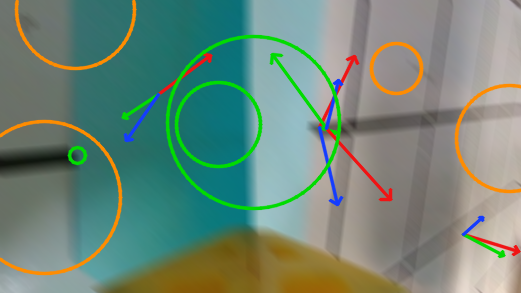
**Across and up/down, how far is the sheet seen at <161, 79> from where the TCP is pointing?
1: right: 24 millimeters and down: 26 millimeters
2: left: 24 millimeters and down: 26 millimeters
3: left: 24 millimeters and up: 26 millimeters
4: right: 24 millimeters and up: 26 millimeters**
3

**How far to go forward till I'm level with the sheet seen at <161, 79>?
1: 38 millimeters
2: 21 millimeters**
1

